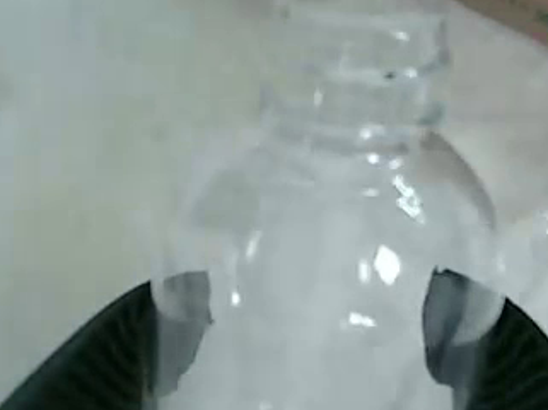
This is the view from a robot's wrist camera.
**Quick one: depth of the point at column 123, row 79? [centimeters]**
22.1 centimeters

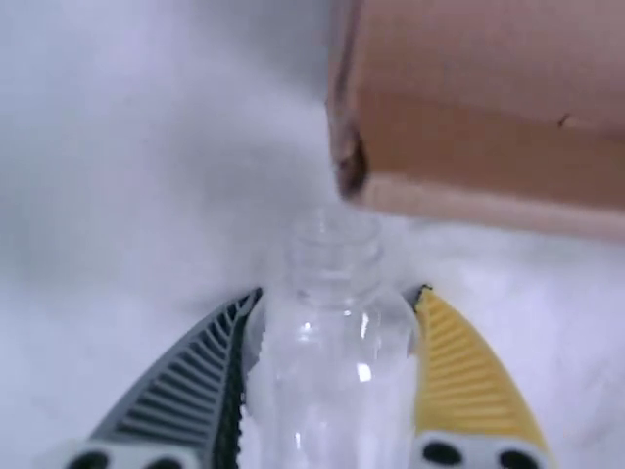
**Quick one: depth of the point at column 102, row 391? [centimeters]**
13.6 centimeters

